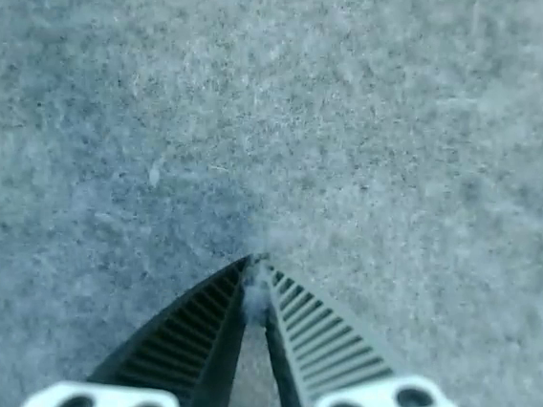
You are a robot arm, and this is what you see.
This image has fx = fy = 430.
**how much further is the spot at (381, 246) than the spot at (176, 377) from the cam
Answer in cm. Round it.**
4

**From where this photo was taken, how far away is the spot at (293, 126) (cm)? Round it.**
13

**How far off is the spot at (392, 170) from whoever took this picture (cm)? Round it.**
13

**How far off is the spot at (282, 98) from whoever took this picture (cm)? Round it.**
13

